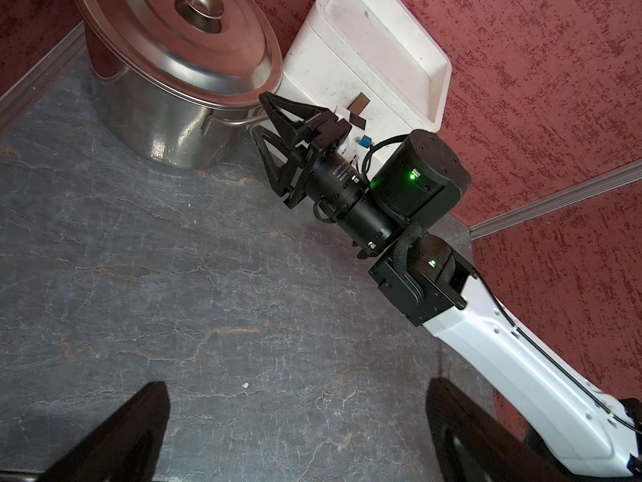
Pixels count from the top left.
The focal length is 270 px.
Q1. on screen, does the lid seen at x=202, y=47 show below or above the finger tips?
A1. In the photo, the lid seen at x=202, y=47 is above the finger tips.

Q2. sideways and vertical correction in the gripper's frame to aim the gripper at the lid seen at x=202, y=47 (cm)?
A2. The gripper should go 11.7 cm to the left and 13.5 cm up.

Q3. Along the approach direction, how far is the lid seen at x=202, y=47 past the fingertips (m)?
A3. It's 0.336 m.

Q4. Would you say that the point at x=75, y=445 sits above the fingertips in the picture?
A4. No.

